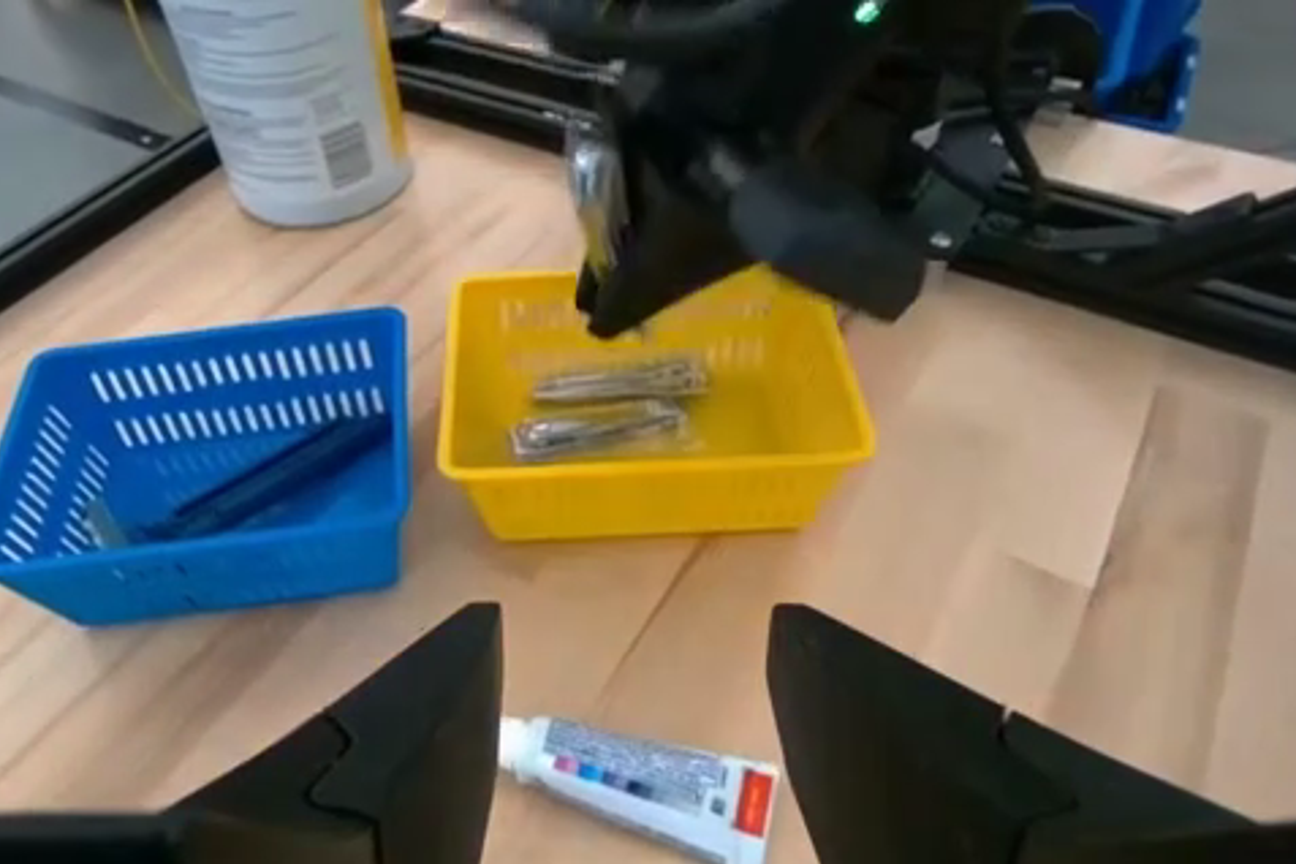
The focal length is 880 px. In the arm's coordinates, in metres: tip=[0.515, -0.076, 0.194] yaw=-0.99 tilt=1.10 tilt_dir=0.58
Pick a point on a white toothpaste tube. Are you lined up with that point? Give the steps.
White toothpaste tube: at (634, 783)
Going straight down, the gripper lands: below the picture
Offset right in the picture ≈ 0.013 m
Offset up in the picture ≈ 0.061 m
Picture right, in the arm's axes = (cos(yaw), sin(yaw)) = (cos(-0.99), sin(-0.99)) = (0.549, -0.836)
Picture up, in the arm's axes = (-sin(yaw), cos(yaw)) = (0.836, 0.549)
Move = offset right × picture right + offset up × picture up = 0.013 × (0.549, -0.836) + 0.061 × (0.836, 0.549) = (0.058, 0.023) m
New position = tip + move = (0.515, -0.076) + (0.058, 0.023) = (0.573, -0.053) m
Distance to move = √(0.058² + 0.023²) = 0.062 m
Lined up (within 0.02 m)? 0.062 ≥ 0.02, so no
